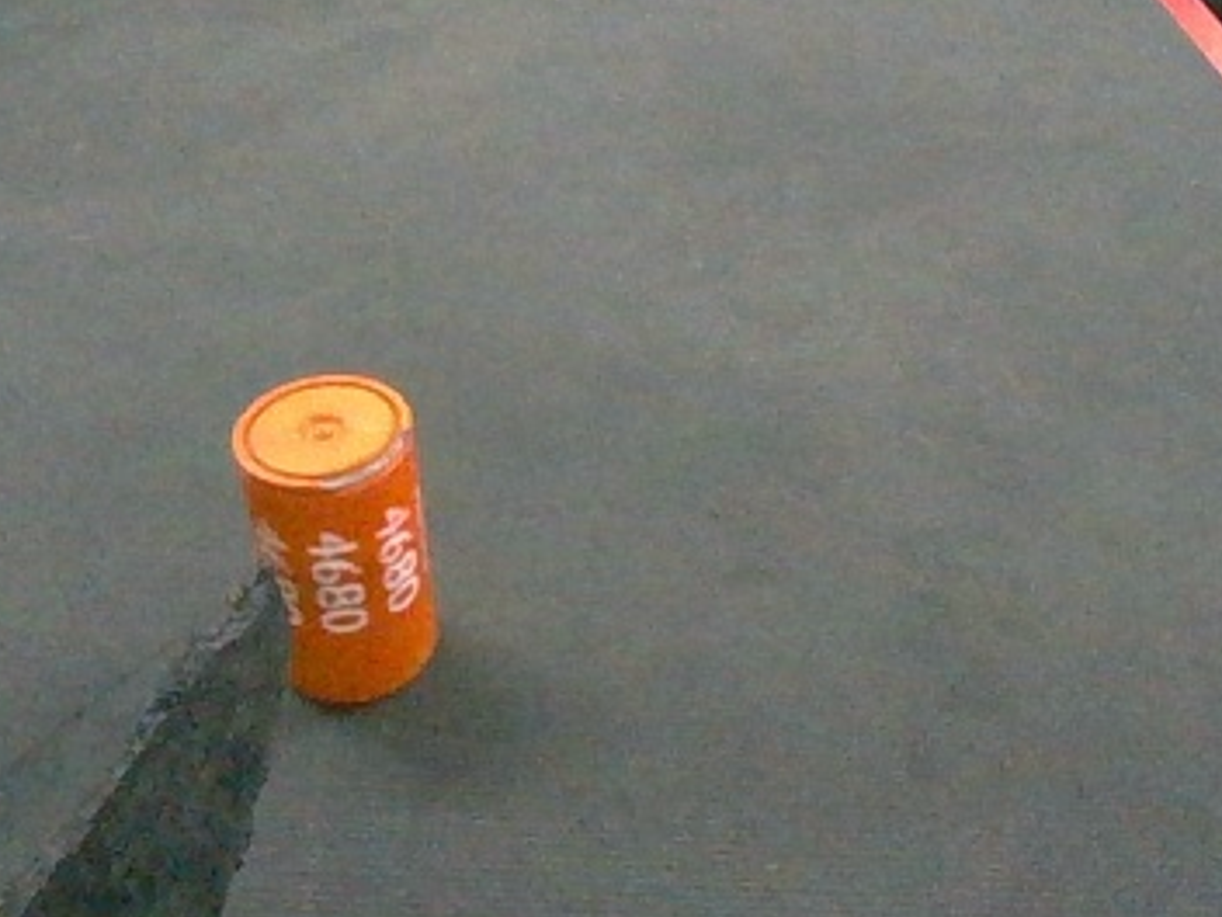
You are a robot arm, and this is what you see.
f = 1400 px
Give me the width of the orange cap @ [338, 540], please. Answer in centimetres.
4.1 centimeters
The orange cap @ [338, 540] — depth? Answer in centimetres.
35.1 centimeters
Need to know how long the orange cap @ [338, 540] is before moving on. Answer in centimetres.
9.1 centimeters
